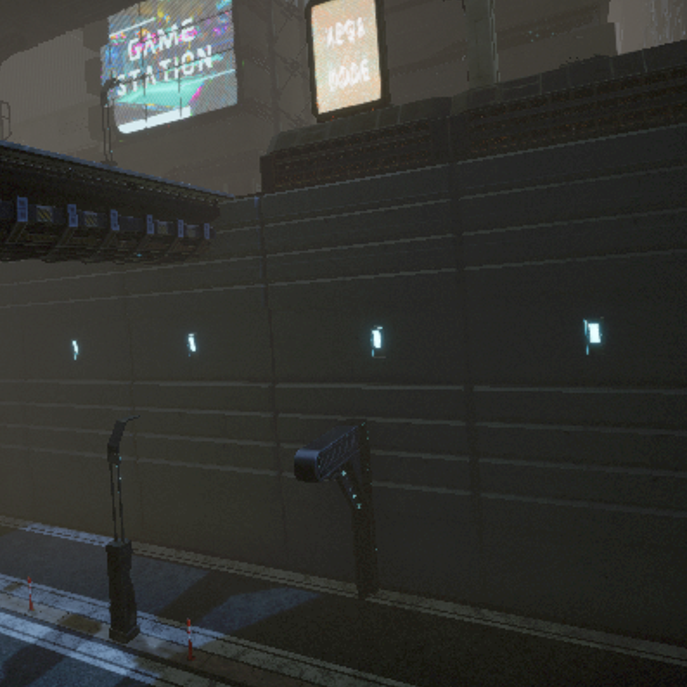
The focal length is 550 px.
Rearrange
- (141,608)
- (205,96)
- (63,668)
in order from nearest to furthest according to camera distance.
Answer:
1. (63,668)
2. (141,608)
3. (205,96)

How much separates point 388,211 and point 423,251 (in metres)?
1.50

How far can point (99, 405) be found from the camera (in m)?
20.6

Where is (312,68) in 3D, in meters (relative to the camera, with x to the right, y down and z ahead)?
(-1.05, -9.10, 17.46)

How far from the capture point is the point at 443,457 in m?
15.9

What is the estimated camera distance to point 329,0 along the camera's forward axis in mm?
17114

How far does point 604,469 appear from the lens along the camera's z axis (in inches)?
569

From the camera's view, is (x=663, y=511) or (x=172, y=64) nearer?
(x=663, y=511)

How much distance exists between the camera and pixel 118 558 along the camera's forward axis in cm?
1434

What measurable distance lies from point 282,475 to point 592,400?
909 cm

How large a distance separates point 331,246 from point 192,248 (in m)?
4.43

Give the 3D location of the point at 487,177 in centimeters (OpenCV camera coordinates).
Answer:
(366, -437, 1452)

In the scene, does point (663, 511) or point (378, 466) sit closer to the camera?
point (663, 511)

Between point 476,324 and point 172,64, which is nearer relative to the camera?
point 476,324

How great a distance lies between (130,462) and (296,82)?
2579cm

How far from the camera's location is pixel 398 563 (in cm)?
1691

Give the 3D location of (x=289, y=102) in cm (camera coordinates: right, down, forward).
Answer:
(-339, -1504, 3305)

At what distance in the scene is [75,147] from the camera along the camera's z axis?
39130 mm

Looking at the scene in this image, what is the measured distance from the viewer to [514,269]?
14.6 meters

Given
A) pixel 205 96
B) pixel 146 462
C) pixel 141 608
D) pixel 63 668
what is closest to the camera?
pixel 63 668

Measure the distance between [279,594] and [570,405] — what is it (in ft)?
31.9

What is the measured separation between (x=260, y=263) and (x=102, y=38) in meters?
25.3

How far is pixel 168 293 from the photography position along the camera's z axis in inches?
738
